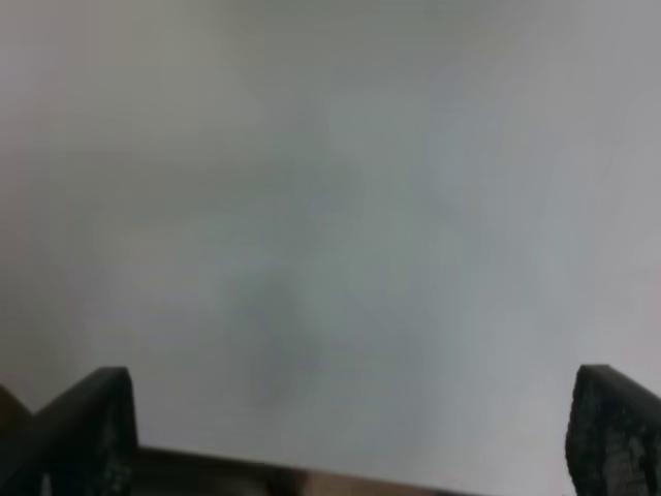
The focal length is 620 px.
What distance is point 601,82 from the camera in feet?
1.03

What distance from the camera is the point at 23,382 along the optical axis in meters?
0.30

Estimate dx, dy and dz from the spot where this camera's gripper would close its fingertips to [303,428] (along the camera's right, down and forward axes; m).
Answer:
(-0.017, 0.054, 0.180)

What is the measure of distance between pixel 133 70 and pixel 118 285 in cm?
10.8

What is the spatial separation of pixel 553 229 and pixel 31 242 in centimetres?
25.6

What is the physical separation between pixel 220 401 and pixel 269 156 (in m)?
0.12

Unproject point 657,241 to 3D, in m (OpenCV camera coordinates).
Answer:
(0.160, -0.005, 0.306)

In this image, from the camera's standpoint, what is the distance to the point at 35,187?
1.025ft

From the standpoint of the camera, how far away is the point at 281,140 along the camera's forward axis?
12.29 inches

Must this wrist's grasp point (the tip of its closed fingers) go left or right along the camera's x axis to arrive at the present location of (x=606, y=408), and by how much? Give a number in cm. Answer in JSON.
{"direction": "right", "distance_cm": 4.5}

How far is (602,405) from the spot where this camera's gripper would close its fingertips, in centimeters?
4.5

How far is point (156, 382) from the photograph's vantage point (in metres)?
0.30

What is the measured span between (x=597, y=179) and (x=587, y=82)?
49 millimetres

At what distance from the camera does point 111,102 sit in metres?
0.32

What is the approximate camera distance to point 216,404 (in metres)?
0.30

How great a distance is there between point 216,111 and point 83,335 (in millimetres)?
128

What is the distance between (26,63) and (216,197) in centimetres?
11.9

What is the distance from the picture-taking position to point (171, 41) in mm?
316

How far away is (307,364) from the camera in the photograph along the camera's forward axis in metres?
0.30

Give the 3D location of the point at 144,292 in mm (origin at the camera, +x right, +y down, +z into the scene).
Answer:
(-90, 20, 306)

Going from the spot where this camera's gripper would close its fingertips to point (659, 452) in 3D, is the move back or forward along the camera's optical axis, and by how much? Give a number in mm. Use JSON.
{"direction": "back", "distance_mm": 23}

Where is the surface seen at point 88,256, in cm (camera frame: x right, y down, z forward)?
(-11.8, 0.2, 30.8)
